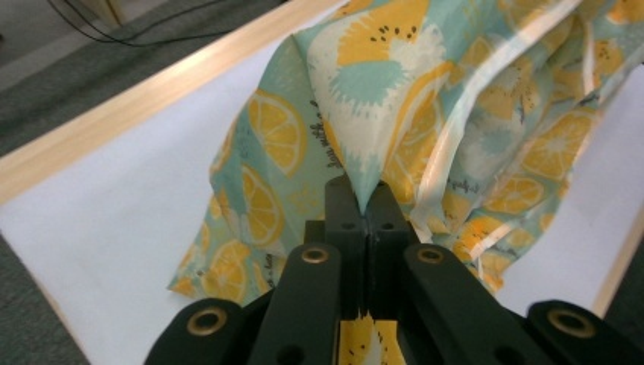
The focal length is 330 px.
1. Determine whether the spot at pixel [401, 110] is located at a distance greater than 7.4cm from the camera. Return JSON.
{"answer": true}
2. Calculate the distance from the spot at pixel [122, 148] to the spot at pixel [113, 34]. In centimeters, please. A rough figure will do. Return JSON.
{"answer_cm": 120}
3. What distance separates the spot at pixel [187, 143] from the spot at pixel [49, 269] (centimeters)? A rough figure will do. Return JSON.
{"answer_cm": 18}
